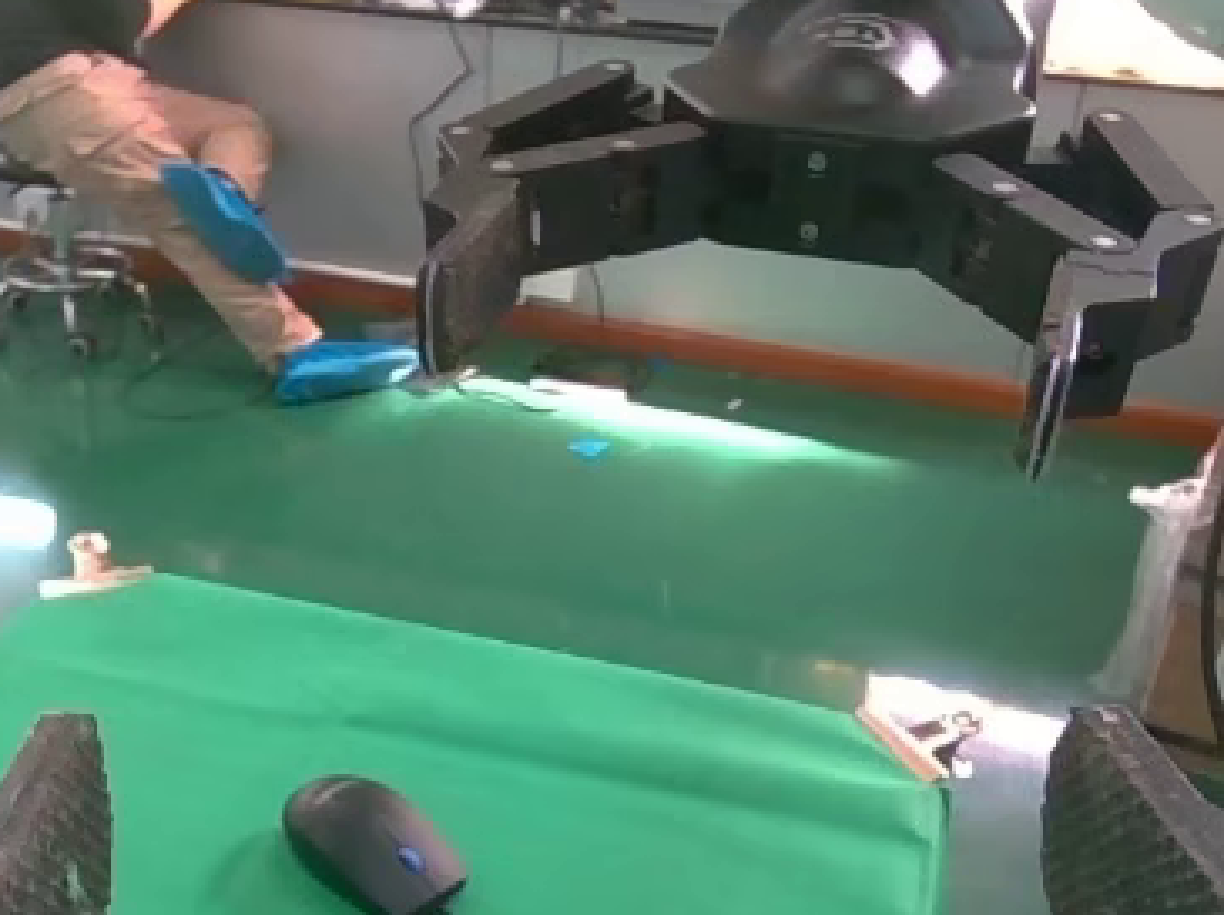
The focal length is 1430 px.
- the mouse at (373, 846) distance from viewpoint (millimetres): 656
- the mouse at (373, 846) physical width (millimetres): 55
- the mouse at (373, 846) major axis length (millimetres): 85
